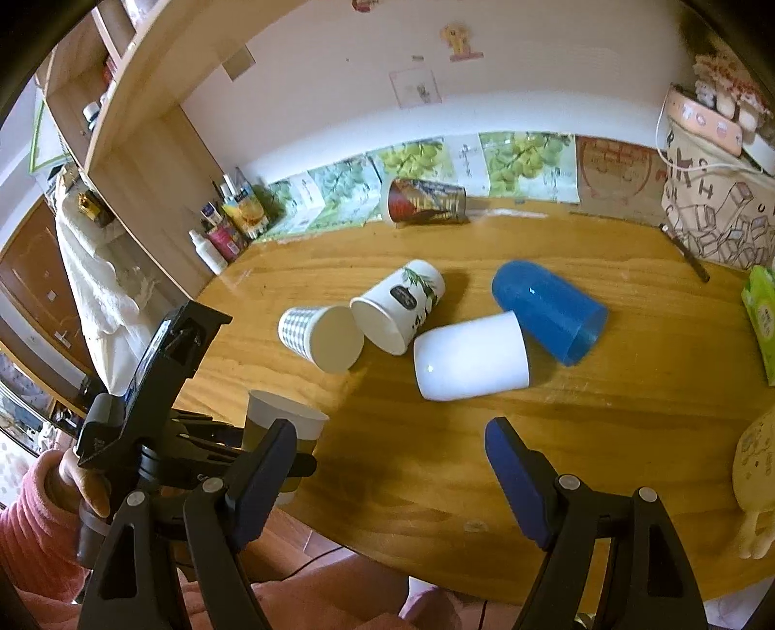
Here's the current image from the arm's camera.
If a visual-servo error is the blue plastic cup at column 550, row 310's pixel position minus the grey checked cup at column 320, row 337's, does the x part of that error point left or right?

Right.

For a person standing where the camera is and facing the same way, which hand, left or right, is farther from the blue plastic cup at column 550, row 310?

Left.

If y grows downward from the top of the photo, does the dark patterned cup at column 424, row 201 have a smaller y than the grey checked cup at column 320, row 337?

Yes.

